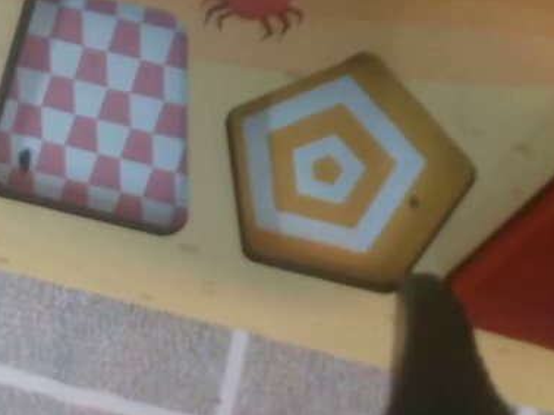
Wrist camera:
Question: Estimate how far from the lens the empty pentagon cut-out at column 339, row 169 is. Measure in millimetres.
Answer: 135 millimetres

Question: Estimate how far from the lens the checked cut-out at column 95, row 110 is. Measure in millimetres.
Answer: 140 millimetres

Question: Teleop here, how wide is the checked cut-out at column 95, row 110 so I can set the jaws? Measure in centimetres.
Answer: 3.1 centimetres

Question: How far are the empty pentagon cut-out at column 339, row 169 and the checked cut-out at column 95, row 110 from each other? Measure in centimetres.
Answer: 4.0 centimetres

